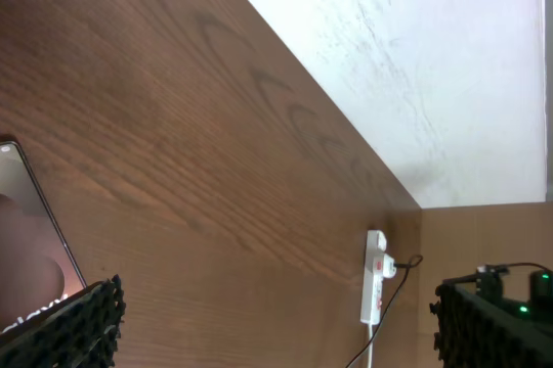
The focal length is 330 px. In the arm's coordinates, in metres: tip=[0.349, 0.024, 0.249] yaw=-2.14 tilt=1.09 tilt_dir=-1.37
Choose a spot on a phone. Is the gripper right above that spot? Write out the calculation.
Phone: pixel (19, 275)
Where the gripper would land: (3, 269)
Offset right in the picture ≈ 0.011 m
Offset up in the picture ≈ -0.005 m
Picture right, in the arm's axes = (cos(yaw), sin(yaw)) = (cos(-2.14), sin(-2.14)) = (-0.539, -0.842)
Picture up, in the arm's axes = (-sin(yaw), cos(yaw)) = (0.842, -0.539)
Move = offset right × picture right + offset up × picture up = 0.011 × (-0.539, -0.842) + (-0.005) × (0.842, -0.539) = (-0.010, -0.007) m
New position = tip + move = (0.349, 0.024) + (-0.010, -0.007) = (0.339, 0.017) m
Distance to move = √((-0.010)² + (-0.007)²) = 0.012 m
Lined up (within 0.02 m)? 0.012 < 0.02, so yes
